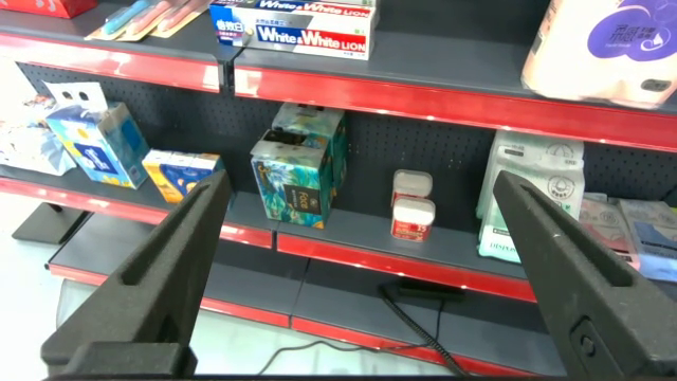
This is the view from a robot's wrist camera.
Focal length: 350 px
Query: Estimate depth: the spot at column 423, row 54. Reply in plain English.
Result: The spot at column 423, row 54 appears at a camera distance of 468 mm.
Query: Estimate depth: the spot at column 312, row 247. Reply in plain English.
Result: The spot at column 312, row 247 appears at a camera distance of 718 mm.
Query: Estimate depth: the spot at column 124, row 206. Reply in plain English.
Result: The spot at column 124, row 206 appears at a camera distance of 772 mm.
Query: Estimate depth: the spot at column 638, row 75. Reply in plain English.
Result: The spot at column 638, row 75 appears at a camera distance of 366 mm.
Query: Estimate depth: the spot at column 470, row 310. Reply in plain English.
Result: The spot at column 470, row 310 appears at a camera distance of 980 mm.
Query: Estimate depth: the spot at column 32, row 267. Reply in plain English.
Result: The spot at column 32, row 267 appears at a camera distance of 1148 mm.
